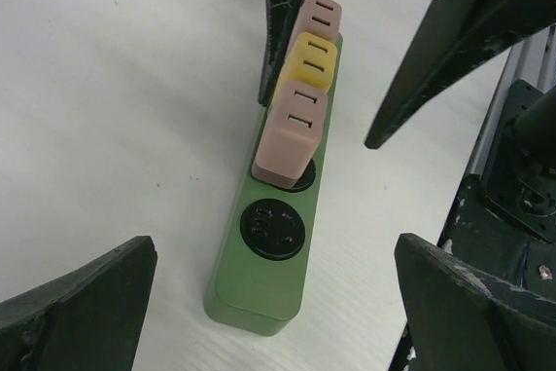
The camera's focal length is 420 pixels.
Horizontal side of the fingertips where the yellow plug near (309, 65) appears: right
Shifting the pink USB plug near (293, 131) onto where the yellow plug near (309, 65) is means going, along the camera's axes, 10mm right, 42mm up and 34mm forward.
